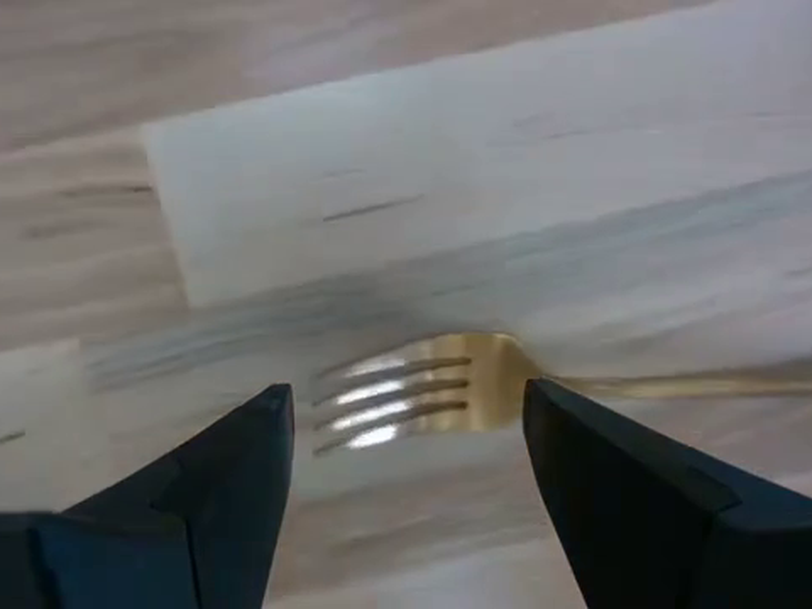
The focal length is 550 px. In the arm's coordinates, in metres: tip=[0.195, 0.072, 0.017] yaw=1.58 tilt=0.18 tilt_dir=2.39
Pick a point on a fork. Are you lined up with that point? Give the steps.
Fork: pixel (422, 395)
Spot straight below the gripper: (381, 361)
Gap right in the image: about 0.010 m
Gap up in the image: about -0.008 m
Image right, in the arm's axes = (cos(yaw), sin(yaw)) = (cos(1.58), sin(1.58)) = (-0.009, 1.000)
Image up, in the arm's axes = (-sin(yaw), cos(yaw)) = (-1.000, -0.009)
Move = gap right * image right + gap up * image up = 0.010 * (-0.009, 1.000) + (-0.008) * (-1.000, -0.009) = (0.008, 0.010) m
Target = tip + move = (0.195, 0.072) + (0.008, 0.010) = (0.203, 0.082) m
Distance to move = sqrt(0.008^2 + 0.010^2) = 0.013 m
Lined up (within 0.02 m)? 0.013 < 0.02, so yes
